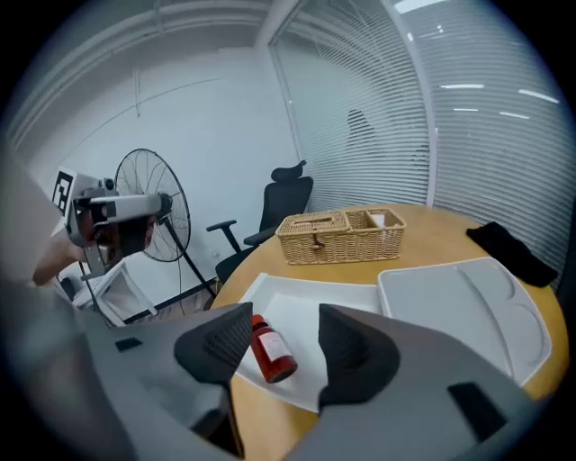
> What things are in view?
A small red bottle, a white tray or box with a lid, a wicker basket, a black cloth, an office chair, a fan and gripper jaws are in view.
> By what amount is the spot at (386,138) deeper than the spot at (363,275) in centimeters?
Approximately 23.6cm.
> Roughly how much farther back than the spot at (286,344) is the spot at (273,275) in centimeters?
Approximately 17.1cm.
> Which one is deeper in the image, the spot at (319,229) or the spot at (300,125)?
The spot at (300,125).
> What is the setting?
It is an office-like room with a wooden-topped table, white walls and window blinds.
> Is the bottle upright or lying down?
Lying down
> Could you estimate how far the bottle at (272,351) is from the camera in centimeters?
Approximately 13.7cm.
